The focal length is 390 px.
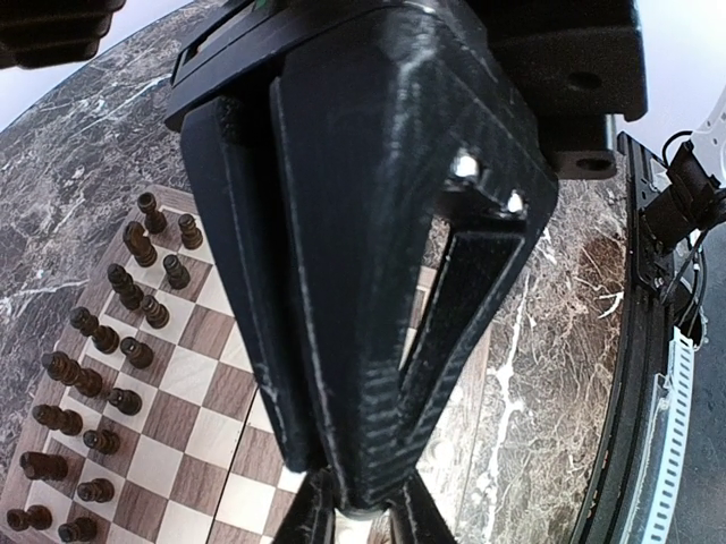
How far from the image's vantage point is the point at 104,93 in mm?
357

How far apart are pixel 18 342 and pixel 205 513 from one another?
0.200m

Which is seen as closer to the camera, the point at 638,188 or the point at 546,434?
the point at 546,434

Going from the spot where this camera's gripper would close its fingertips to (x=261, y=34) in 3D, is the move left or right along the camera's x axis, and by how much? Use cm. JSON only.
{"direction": "left", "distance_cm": 1.8}

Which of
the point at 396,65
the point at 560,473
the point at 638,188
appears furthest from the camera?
the point at 638,188

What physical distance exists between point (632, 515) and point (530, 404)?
154 millimetres

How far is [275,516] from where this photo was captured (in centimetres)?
19.0

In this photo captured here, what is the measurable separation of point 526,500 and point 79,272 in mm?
388

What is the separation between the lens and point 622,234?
0.384m

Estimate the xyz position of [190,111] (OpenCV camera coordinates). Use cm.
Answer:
(-3.4, -3.4, 7.2)

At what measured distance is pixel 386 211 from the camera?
0.047 meters

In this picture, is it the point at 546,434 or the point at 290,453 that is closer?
the point at 290,453

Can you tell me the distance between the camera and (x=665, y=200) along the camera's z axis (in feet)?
1.144

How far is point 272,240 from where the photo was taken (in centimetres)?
6.5

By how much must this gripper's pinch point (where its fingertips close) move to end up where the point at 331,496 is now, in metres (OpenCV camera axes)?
(-0.007, -0.006, -0.019)

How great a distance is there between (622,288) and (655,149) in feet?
1.192

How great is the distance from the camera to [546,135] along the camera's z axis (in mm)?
70

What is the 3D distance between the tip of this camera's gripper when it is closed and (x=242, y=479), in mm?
139

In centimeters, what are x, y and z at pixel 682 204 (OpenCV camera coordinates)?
(36.8, -7.7, 32.3)

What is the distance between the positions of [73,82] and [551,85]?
0.535 m

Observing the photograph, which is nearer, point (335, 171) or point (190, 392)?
point (335, 171)

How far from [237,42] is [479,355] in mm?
247

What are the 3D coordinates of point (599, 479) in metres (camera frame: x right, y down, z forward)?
(0.205, 0.172, 0.248)

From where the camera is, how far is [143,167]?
31.7 centimetres

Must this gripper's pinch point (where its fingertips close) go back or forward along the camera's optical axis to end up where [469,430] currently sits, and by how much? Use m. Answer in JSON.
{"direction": "forward", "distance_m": 0.141}

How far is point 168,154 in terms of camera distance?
0.328 metres

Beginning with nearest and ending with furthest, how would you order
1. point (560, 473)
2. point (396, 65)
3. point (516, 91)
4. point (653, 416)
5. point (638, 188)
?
point (396, 65) < point (516, 91) < point (560, 473) < point (653, 416) < point (638, 188)
